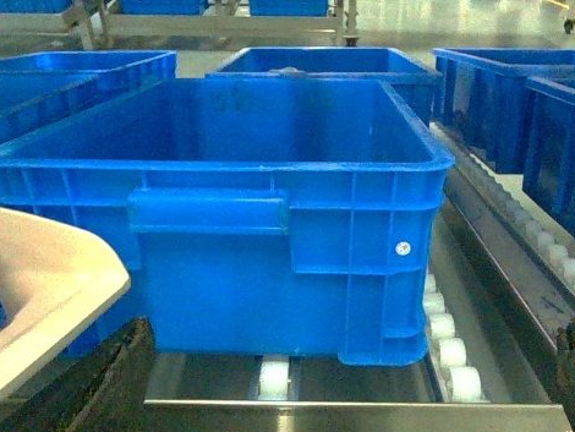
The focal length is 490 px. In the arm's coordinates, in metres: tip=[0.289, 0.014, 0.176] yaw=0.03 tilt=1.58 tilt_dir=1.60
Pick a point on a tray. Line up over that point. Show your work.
Tray: pixel (18, 302)
Going straight down, the gripper lands: below the picture
Error right in the picture ~ -0.203 m
Error up in the picture ~ 0.174 m
Picture right, in the arm's axes = (cos(yaw), sin(yaw)) = (cos(0.03), sin(0.03)) = (1.000, 0.030)
Picture up, in the arm's axes = (-sin(yaw), cos(yaw)) = (-0.030, 1.000)
Move = error right * picture right + error up * picture up = -0.203 * (1.000, 0.030) + 0.174 * (-0.030, 1.000) = (-0.208, 0.168) m
Goal = tip + move = (0.289, 0.014) + (-0.208, 0.168) = (0.081, 0.182) m
Length of the move = sqrt((-0.208)**2 + 0.168**2) = 0.267 m
Lined up before moving (within 0.02 m)? 0.267 >= 0.02, so no
